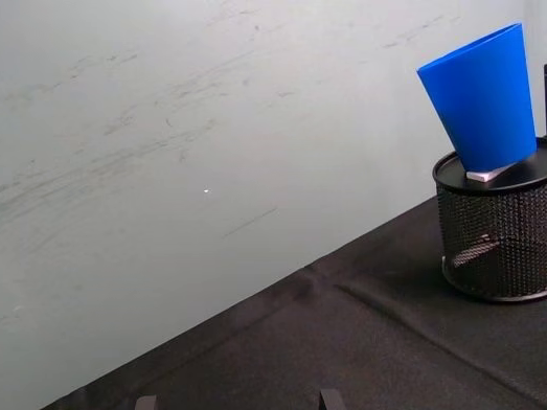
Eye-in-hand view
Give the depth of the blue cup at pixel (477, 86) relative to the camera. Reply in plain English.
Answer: The camera is 258 mm from the blue cup at pixel (477, 86).
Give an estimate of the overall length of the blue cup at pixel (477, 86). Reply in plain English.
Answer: Probably 84 mm.
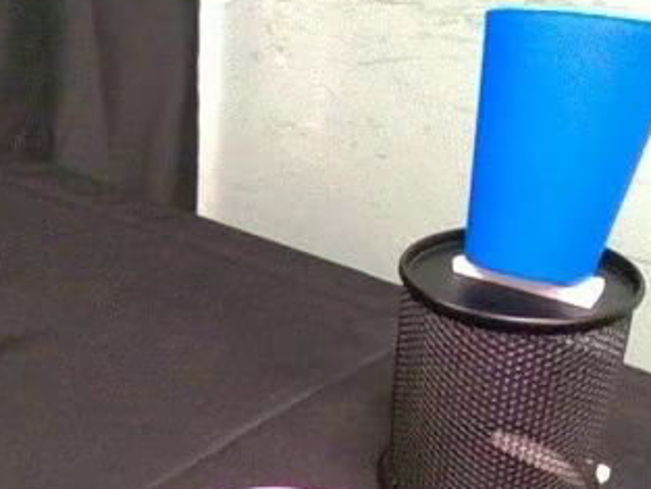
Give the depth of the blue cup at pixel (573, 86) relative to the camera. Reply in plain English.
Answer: The camera is 244 mm from the blue cup at pixel (573, 86).
